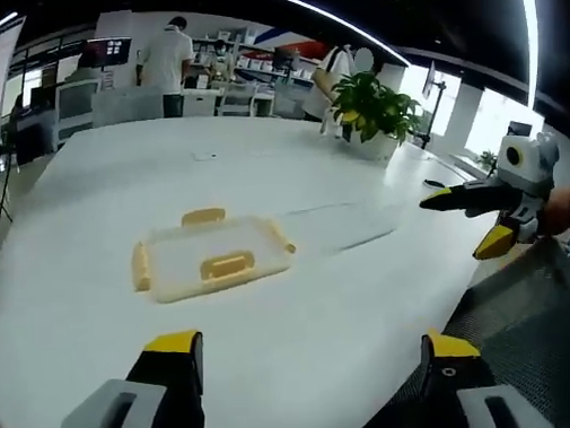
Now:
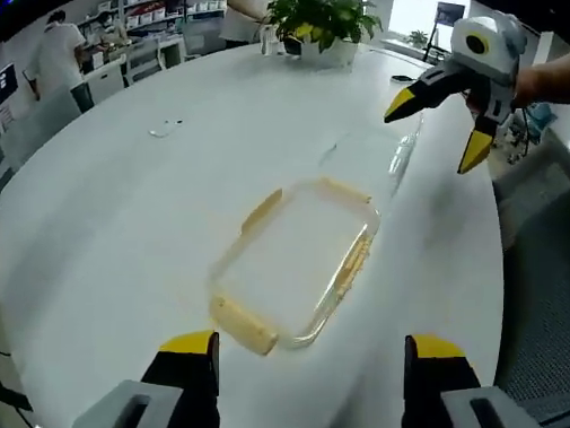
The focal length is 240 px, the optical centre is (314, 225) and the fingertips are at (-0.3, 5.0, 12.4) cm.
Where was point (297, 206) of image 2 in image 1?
[236, 230]
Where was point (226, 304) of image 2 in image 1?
[141, 253]
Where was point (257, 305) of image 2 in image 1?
[158, 267]
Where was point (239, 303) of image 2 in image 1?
[150, 259]
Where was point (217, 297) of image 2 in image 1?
[140, 243]
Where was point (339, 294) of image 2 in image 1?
[208, 290]
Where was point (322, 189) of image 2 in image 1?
[264, 229]
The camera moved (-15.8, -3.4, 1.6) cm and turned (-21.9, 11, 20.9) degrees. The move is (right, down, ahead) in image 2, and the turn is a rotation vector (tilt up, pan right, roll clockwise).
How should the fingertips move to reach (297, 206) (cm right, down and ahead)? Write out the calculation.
Same point in image 1: (236, 230)
Lens distortion: small
Without the rotation = (236, 230) rotated by (21.9, -11, -20.9) degrees = (167, 174)
Shift in x = 167 − 297 = -130 px
Pixels from centre = 167 − 314 = -147 px
Depth = (focal length × move right − pixels from centre × move ahead) ÷ shift = (240 × (-15.8) − (-147) × 1.6) ÷ (-130) = (-3792 − (-235.2)) ÷ (-130) = -3556.8 ÷ (-130) = 27.4 cm
Right of the camera = (x − centre x) × depth ÷ focal length = (297 − 314) × 27.4 ÷ 240 = -1.9 cm
Down from the camera = (y − centre y) × depth ÷ focal length = (206 − 225) × 27.4 ÷ 240 = -2.2 cm
Offset = (right, down, depth) − fingertips = (-1.9, -2.2, 27.4) − (-0.3, 5.0, 12.4) = (-1.6, -7.2, 15.0) cm
Is that point where the fingertips would close? no
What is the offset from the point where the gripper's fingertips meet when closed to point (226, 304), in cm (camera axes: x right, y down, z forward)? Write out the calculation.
Same point in image 1: (141, 253)
Lens distortion: too large to triangulate
Estimated depth ≈ 17.9 cm
Right of the camera ≈ -7.2 cm
Down from the camera ≈ 6.4 cm
Offset = (right, down, depth) − fingertips = (-7.2, 6.4, 17.9) − (-0.3, 5.0, 12.4) = (-6.9, 1.4, 5.5) cm
Is that point where the fingertips would close? no
